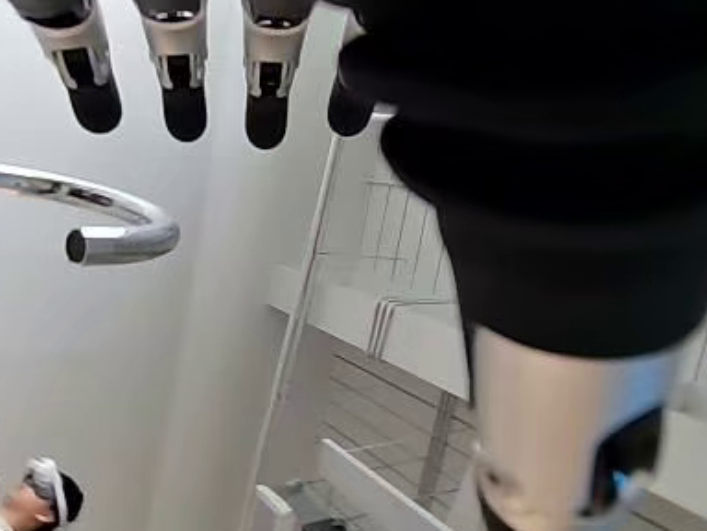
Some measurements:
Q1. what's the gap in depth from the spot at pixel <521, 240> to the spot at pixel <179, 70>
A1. roughly 3.2 inches

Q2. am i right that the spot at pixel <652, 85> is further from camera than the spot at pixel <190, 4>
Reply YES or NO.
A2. NO

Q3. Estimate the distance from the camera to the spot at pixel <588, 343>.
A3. roughly 3.3 inches

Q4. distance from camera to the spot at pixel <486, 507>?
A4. roughly 4.3 inches

